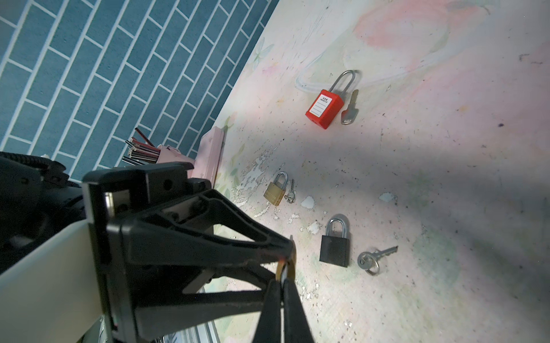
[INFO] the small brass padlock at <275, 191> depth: 0.315 meters
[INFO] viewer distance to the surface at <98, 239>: 0.099 meters
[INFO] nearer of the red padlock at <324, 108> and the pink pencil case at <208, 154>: The red padlock
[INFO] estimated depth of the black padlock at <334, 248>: 0.217 meters
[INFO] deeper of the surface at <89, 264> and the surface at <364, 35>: The surface at <364, 35>
